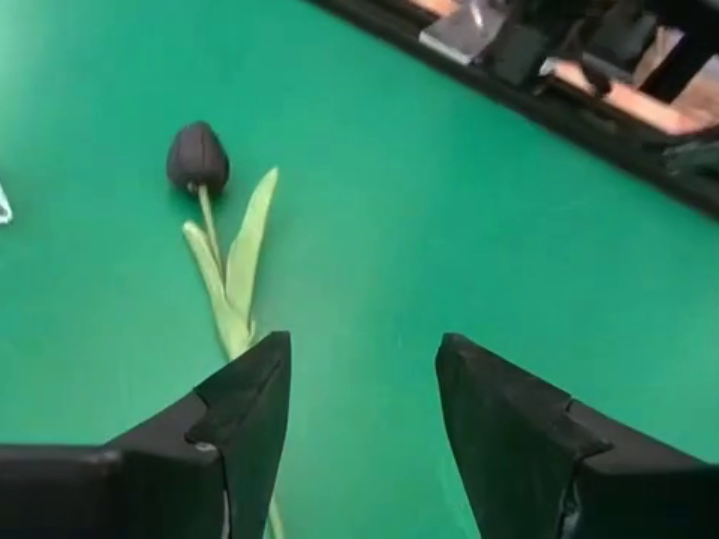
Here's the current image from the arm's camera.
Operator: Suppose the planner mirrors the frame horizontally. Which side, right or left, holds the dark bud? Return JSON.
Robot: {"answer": "right"}
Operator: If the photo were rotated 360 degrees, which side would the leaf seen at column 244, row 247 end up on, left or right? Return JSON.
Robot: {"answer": "left"}
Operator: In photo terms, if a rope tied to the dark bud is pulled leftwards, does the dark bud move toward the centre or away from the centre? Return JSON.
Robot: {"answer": "away from the centre"}
